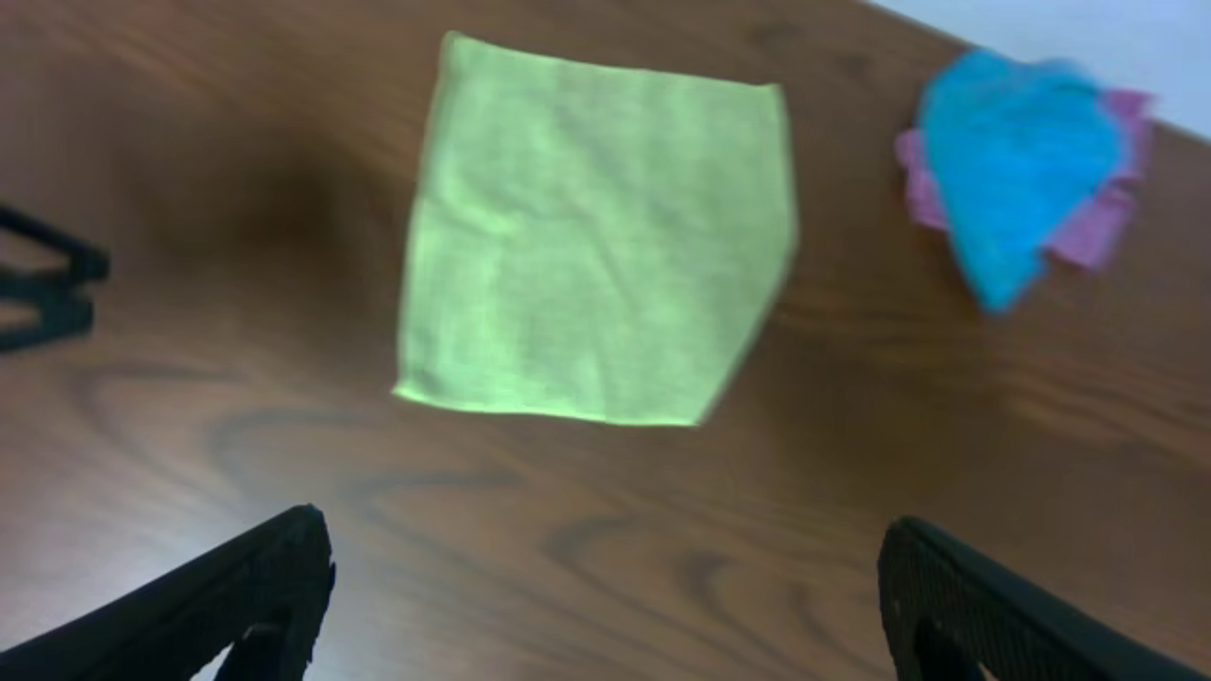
The width across the blue cloth @ column 1024, row 139 works out to 15.1 cm.
The image puts the magenta cloth @ column 1083, row 243 at a depth of 53.4 cm.
The straight-line distance between the magenta cloth @ column 1083, row 243 and the blue cloth @ column 1024, row 139 is 11.3 cm.
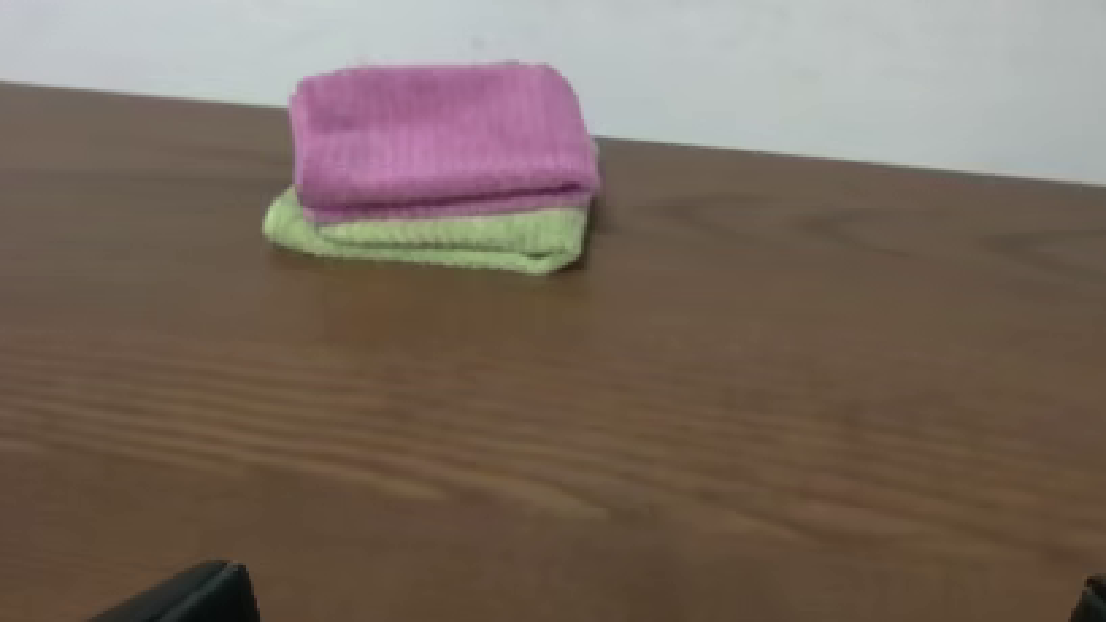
The image puts the magenta cloth @ column 428, row 141 at a depth of 46.6 cm.
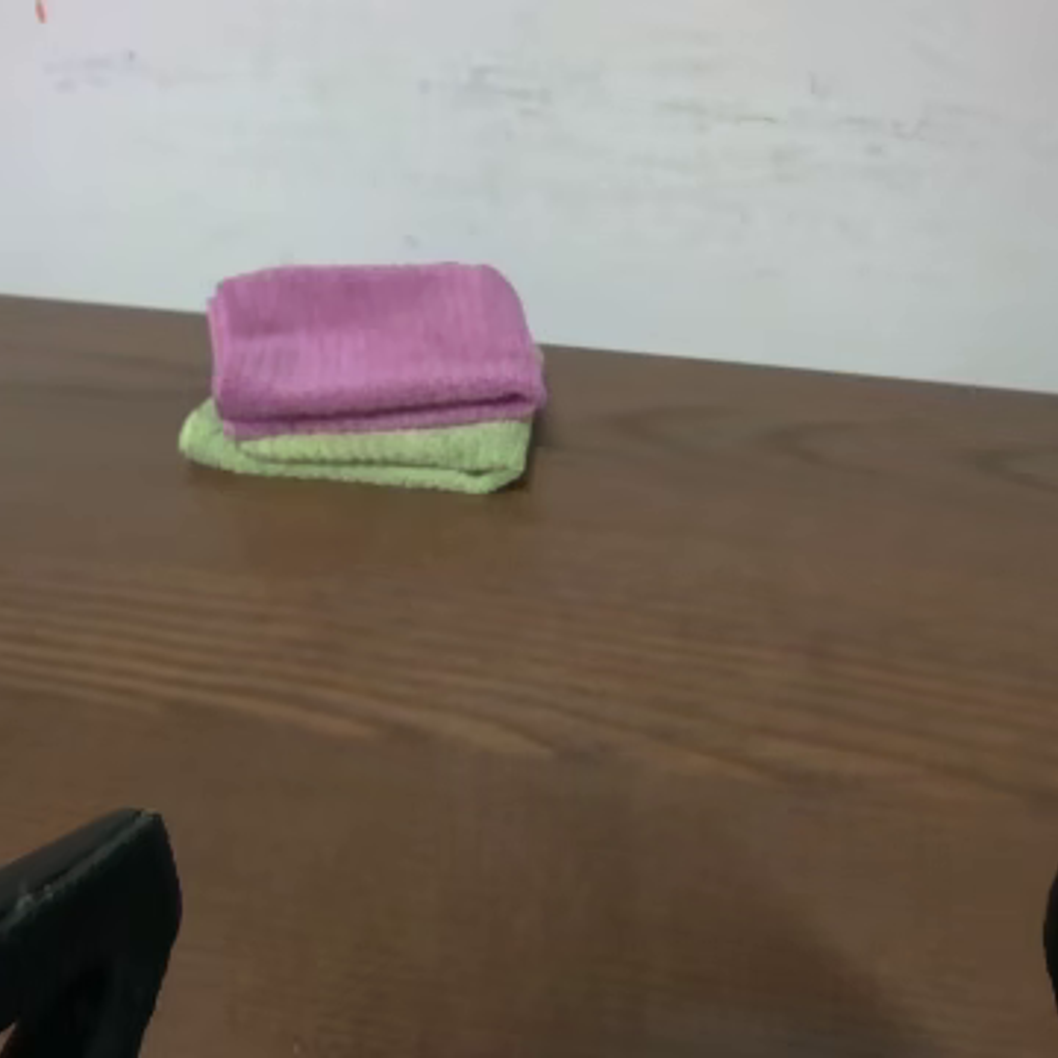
The image puts the magenta cloth @ column 360, row 348 at a depth of 46.6 cm.
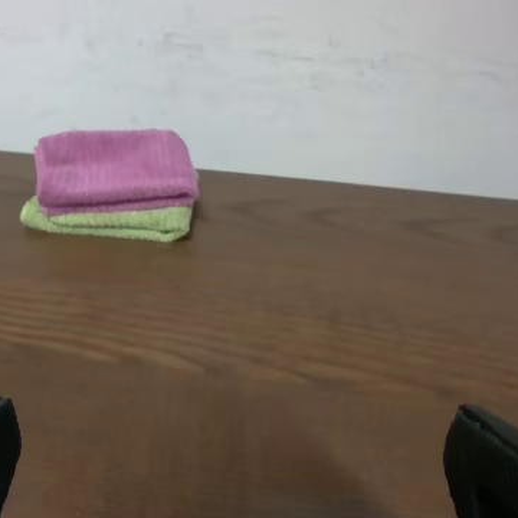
The image puts the magenta cloth @ column 108, row 171 at a depth of 46.5 cm.
